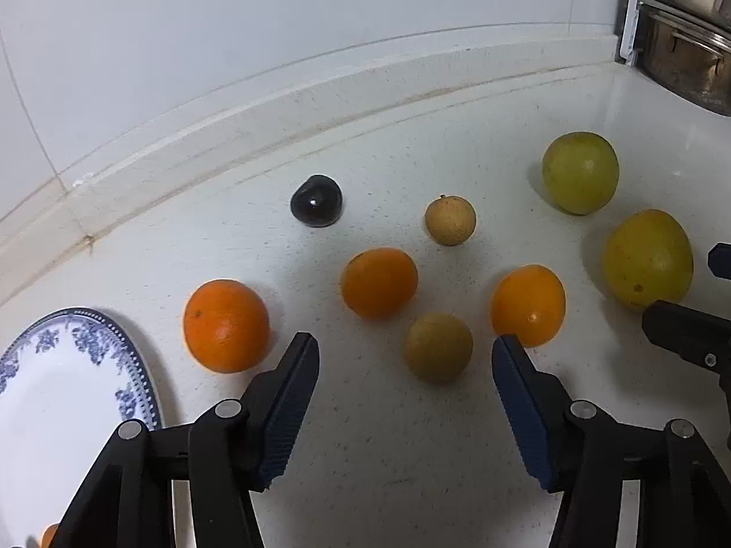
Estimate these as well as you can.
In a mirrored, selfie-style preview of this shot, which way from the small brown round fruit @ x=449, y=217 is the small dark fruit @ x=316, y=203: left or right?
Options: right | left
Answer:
right
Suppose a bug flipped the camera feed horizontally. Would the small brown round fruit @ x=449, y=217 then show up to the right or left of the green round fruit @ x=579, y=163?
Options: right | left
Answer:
right
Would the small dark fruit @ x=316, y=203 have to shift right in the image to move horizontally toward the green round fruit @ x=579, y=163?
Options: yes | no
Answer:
yes
